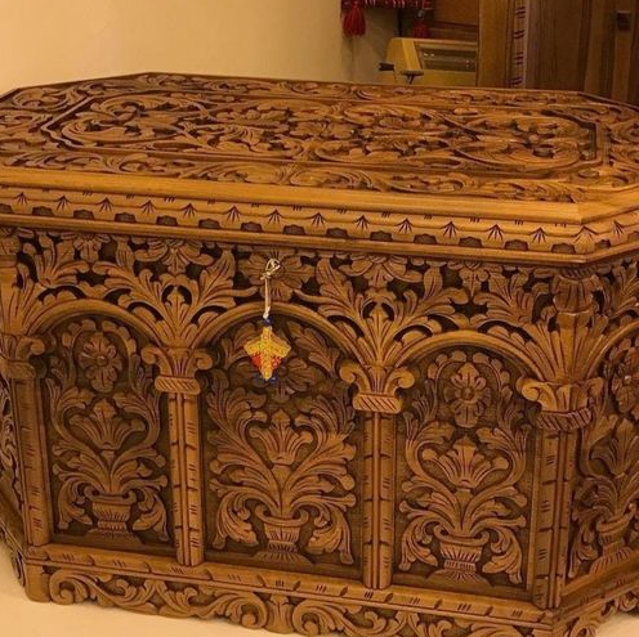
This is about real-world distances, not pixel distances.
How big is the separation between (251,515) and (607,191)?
1.61ft

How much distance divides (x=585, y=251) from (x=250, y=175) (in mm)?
328

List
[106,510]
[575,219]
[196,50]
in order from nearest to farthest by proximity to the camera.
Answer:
[575,219] → [106,510] → [196,50]

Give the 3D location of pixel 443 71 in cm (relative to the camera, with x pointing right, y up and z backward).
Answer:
(20, 40, -207)

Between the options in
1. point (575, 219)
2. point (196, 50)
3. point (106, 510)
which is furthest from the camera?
point (196, 50)

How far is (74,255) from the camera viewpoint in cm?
123

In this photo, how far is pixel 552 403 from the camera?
1.18 metres

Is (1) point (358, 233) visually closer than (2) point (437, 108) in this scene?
Yes

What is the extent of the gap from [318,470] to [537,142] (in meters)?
0.42

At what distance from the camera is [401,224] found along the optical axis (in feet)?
3.74

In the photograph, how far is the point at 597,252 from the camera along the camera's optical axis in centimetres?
112

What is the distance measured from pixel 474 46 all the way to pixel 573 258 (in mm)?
1027

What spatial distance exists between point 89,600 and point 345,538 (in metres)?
0.30

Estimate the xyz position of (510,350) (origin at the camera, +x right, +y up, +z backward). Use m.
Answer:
(0.18, -0.03, -1.18)

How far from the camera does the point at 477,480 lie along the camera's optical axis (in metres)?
1.25

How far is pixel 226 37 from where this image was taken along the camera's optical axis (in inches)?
75.8

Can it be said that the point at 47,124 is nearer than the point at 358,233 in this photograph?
No

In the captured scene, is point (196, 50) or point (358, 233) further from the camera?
point (196, 50)

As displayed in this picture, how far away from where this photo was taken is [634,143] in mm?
1342

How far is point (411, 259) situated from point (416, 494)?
25 centimetres

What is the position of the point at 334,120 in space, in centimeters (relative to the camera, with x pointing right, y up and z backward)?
(2, 22, -142)

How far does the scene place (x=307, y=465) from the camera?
1.28m

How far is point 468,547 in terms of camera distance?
127 centimetres
